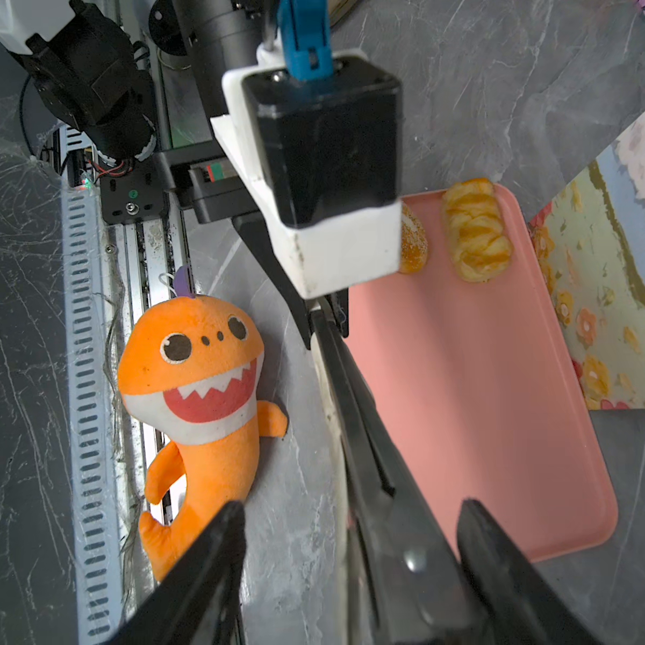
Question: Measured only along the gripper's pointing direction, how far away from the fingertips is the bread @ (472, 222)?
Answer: Roughly 33.1 centimetres

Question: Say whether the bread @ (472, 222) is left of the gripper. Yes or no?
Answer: No

